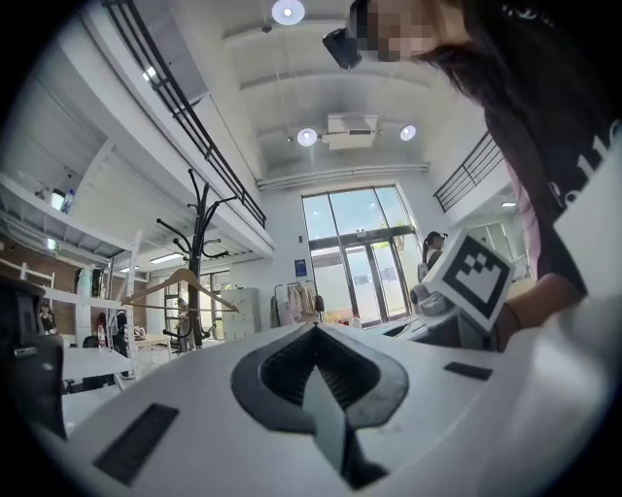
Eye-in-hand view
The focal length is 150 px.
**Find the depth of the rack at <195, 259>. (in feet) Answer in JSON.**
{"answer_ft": 1.7}

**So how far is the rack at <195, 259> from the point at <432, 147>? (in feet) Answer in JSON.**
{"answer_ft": 20.9}

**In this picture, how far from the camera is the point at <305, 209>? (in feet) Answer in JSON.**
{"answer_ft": 14.6}

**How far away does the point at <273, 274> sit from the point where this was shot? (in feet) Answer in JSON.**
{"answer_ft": 12.2}

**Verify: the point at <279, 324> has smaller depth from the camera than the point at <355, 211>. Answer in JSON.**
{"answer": true}

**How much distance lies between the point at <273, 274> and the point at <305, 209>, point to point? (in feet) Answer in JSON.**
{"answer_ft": 7.2}

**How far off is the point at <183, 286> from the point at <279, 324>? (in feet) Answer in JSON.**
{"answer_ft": 10.9}

